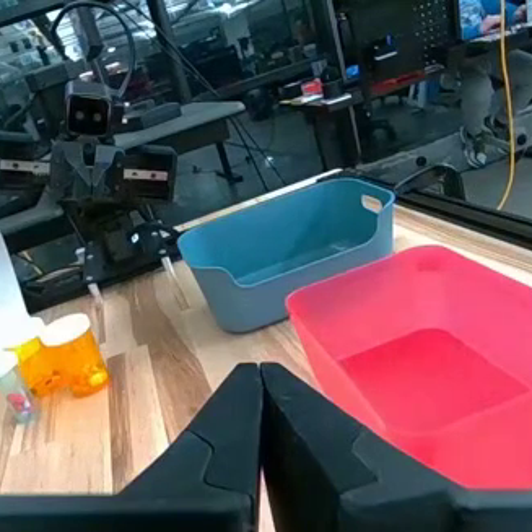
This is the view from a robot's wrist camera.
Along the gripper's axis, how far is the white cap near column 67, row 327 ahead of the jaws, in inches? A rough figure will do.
14
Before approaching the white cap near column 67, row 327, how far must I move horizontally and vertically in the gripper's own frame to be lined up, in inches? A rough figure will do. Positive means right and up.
-6, -6
